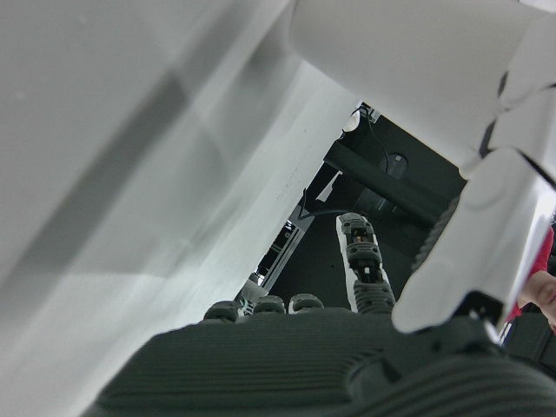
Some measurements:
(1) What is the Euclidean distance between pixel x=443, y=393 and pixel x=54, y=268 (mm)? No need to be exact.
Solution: 111
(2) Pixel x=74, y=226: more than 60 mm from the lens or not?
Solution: yep
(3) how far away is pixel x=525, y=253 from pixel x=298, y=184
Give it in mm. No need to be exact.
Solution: 379
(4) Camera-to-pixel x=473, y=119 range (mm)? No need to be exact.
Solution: 130
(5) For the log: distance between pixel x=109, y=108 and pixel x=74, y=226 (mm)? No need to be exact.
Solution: 38
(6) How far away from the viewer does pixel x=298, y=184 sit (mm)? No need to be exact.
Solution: 457
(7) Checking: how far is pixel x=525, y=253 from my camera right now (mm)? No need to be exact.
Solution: 82
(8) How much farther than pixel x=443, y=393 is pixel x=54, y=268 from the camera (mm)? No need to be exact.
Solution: 51
